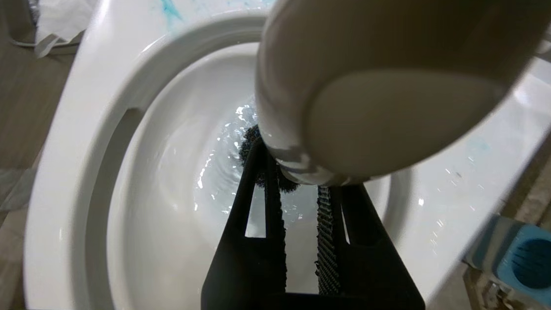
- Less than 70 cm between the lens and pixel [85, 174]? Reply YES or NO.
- YES
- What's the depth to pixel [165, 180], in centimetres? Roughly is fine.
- 40 cm
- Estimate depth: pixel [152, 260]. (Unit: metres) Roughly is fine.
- 0.38 m
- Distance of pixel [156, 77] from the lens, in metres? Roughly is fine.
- 0.31 m
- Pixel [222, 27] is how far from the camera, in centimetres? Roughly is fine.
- 28 cm
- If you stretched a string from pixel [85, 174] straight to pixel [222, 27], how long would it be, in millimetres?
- 182 mm
